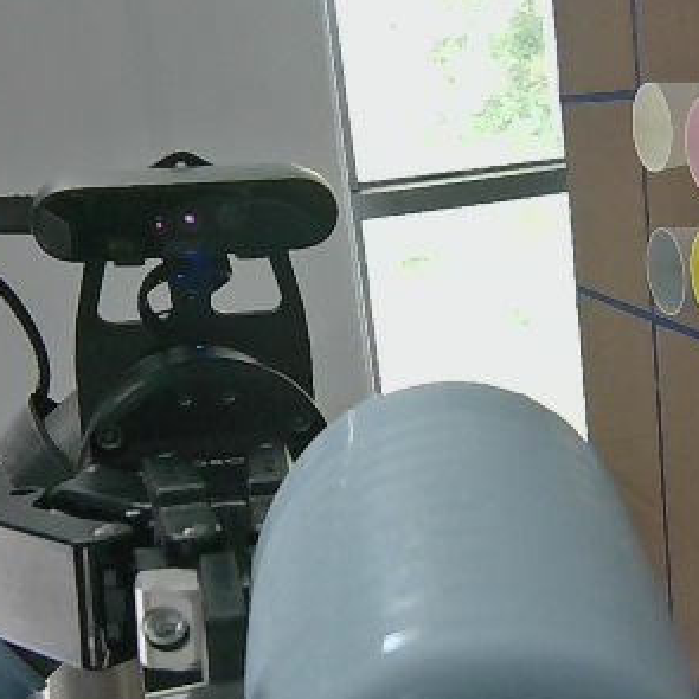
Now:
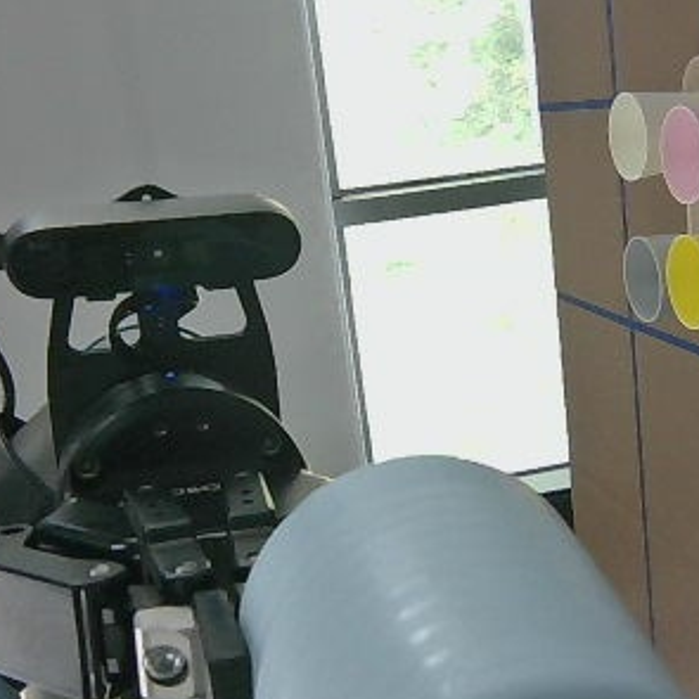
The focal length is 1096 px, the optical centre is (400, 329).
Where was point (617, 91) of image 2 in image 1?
[640, 81]
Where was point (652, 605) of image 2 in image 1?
[671, 601]
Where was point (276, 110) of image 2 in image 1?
[294, 102]
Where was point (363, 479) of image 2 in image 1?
moved
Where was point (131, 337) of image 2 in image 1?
moved
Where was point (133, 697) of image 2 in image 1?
moved
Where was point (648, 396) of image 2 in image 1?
[668, 391]
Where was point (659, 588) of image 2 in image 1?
[679, 585]
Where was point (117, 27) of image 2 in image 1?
[136, 19]
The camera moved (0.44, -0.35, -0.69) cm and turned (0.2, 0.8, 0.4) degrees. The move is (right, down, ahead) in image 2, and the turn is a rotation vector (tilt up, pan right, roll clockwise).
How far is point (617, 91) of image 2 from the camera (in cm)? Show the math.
In image 1: (640, 81)
Lens distortion: small
Corrected for the turn = (640, 81) rotated by (-0.2, -0.8, -0.4) degrees = (622, 84)
Shift in y = 84 - 91 = -7 px, too small to triangulate
Depth by eye ~ 115.5 cm
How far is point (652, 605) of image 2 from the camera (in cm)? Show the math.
In image 1: (671, 601)
Lens distortion: small
Corrected for the turn = (671, 601) rotated by (-0.2, -0.8, -0.4) degrees = (657, 602)
Shift in x = 657 - 652 = 5 px, too small to triangulate
Depth by eye ~ 129.1 cm
